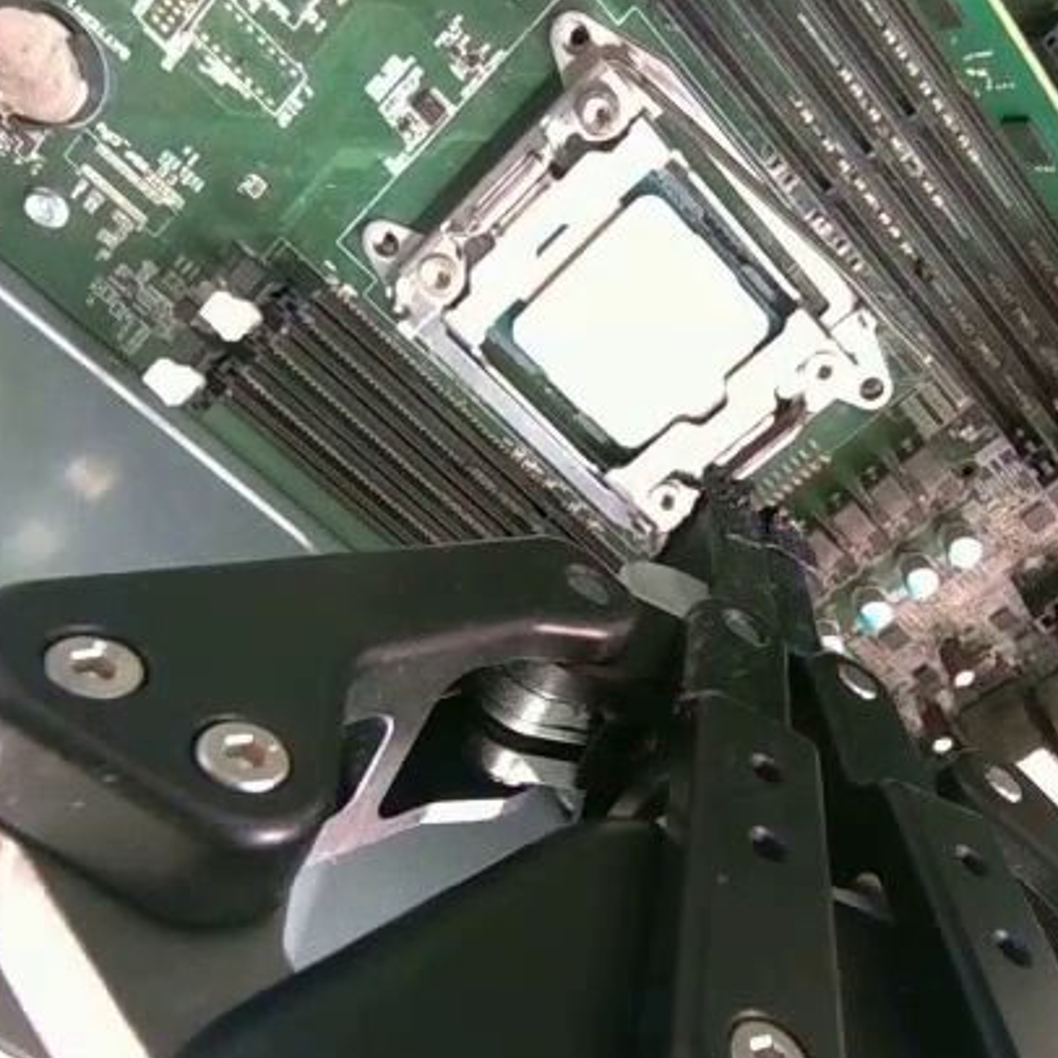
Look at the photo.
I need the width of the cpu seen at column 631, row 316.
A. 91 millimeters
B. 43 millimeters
B.
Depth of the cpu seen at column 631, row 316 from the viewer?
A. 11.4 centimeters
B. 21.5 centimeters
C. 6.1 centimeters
B.
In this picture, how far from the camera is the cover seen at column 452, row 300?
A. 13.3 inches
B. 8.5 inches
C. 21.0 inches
B.
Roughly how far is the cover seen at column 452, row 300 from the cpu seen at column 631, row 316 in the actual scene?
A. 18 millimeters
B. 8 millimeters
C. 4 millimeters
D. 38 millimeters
D.
